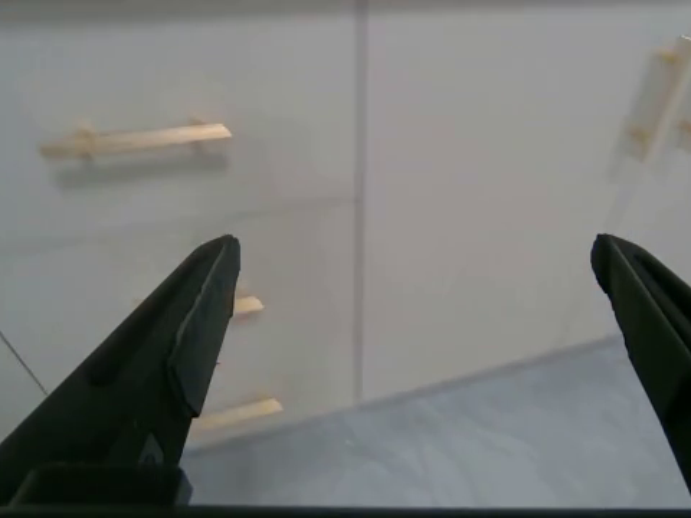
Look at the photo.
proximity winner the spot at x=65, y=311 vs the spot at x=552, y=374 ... spot at x=65, y=311
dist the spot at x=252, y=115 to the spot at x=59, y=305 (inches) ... 12
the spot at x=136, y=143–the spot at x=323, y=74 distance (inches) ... 7
